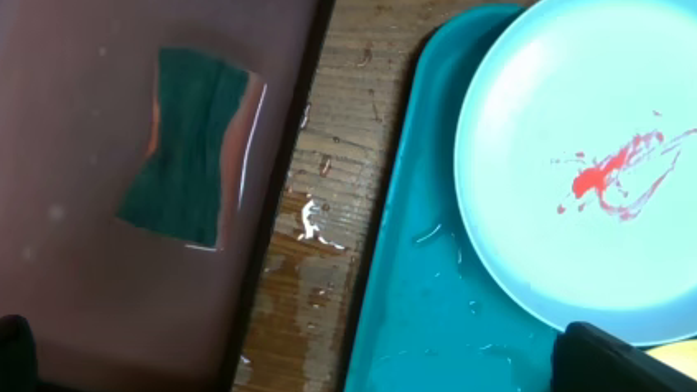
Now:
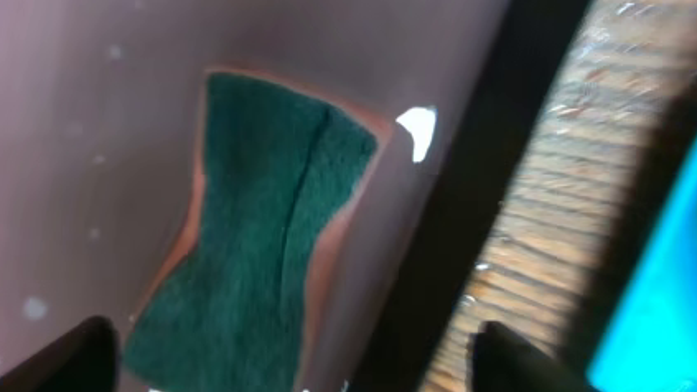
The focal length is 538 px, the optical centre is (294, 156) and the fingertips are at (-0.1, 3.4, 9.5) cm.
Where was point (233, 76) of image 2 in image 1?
[172, 48]
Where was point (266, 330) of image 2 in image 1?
[199, 183]
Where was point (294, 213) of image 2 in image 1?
[209, 115]
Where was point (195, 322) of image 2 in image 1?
[158, 182]
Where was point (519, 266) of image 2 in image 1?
[345, 153]
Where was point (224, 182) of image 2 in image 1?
[170, 103]
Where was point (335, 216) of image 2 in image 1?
[231, 117]
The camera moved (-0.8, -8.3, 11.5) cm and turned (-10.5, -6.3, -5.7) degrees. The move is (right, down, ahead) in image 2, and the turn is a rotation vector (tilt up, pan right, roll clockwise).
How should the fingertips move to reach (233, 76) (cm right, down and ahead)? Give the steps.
Same point in image 1: (172, 48)
Lens distortion: small
Without the rotation = (172, 48) rotated by (10.5, 6.3, 5.7) degrees = (245, -66)
Parallax in y = -66 - 76 = -142 px
Pixels from centre = -66 - 156 = -222 px
Depth = (focal length * move down - pixels from centre * move ahead) / parallax = (538 * (-8.3) - (-222) * 11.5) / (-142) = (-4465.4 - (-2553)) / (-142) = -1912.4 / (-142) = 13.5 cm
Right of the camera = (x - centre x) * depth / focal length = (233 - 294) * 13.5 / 538 = -1.5 cm
Down from the camera = (y - centre y) * depth / focal length = (76 - 156) * 13.5 / 538 = -2.0 cm
From the fingertips = (right, down, depth) - fingertips = (-1.5, -2.0, 13.5) - (-0.1, 3.4, 9.5) = (-1.4, -5.4, 4.0) cm
Would closing now pinch that exact spot? no
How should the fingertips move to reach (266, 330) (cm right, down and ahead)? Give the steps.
Same point in image 1: (199, 183)
Lens distortion: small
Without the rotation = (199, 183) rotated by (10.5, 6.3, 5.7) degrees = (261, 78)
Parallax in y = 78 - 330 = -252 px
Pixels from centre = 78 - 156 = -78 px
Depth = (focal length * move down - pixels from centre * move ahead) / parallax = (538 * (-8.3) - (-78) * 11.5) / (-252) = (-4465.4 - (-897)) / (-252) = -3568.4 / (-252) = 14.2 cm
Right of the camera = (x - centre x) * depth / focal length = (266 - 294) * 14.2 / 538 = -0.7 cm
Down from the camera = (y - centre y) * depth / focal length = (330 - 156) * 14.2 / 538 = 4.6 cm
From the fingertips = (right, down, depth) - fingertips = (-0.7, 4.6, 14.2) - (-0.1, 3.4, 9.5) = (-0.6, 1.2, 4.7) cm
Would closing now pinch that exact spot? no
